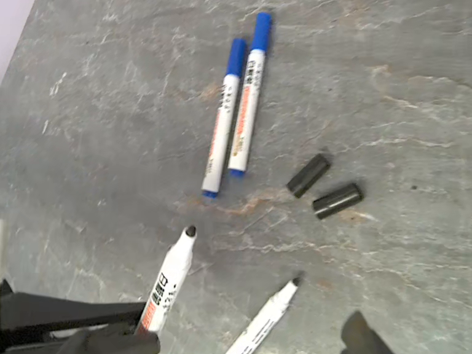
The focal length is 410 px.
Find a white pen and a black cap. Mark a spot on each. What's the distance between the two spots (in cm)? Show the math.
White pen: at (275, 307), depth ≈ 29.9 cm
Black cap: at (304, 179), depth ≈ 30.9 cm
Difference in the image plane ≈ 8.8 cm
Depth difference = 30.9 − 29.9 = 1.0 cm
Total distance = √(difference in the image plane² + depth difference²) = √(8.8² + 1.0²) = 8.9 cm
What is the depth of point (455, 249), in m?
0.255
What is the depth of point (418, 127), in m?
0.285
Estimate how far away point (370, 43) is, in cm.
32.0
